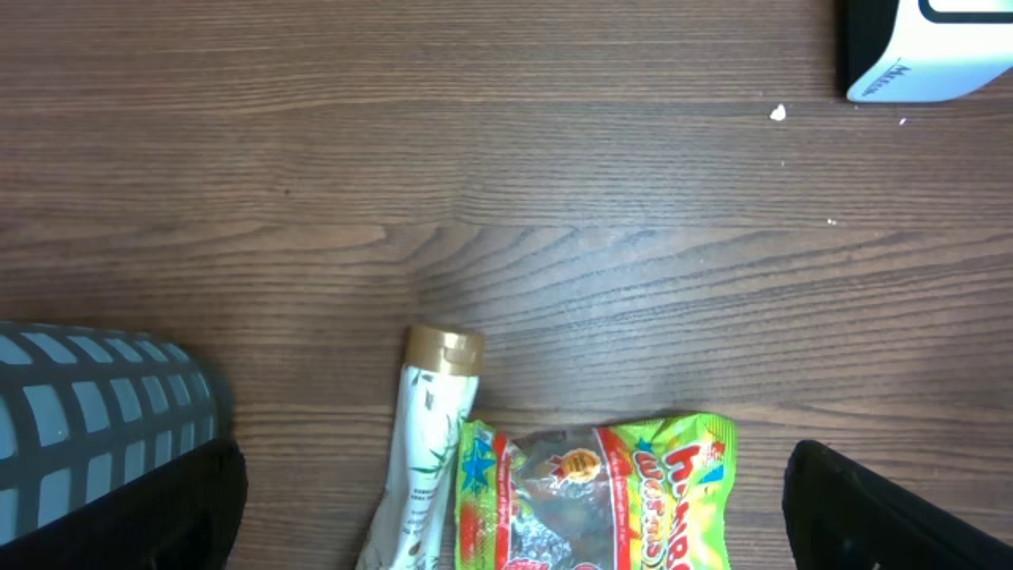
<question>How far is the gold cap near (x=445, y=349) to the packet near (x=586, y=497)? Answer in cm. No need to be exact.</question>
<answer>12 cm</answer>
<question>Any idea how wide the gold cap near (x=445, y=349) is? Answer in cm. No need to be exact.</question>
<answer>3 cm</answer>
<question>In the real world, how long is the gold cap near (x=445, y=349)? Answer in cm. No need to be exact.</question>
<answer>5 cm</answer>
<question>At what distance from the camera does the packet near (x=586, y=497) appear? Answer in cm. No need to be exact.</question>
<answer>31 cm</answer>
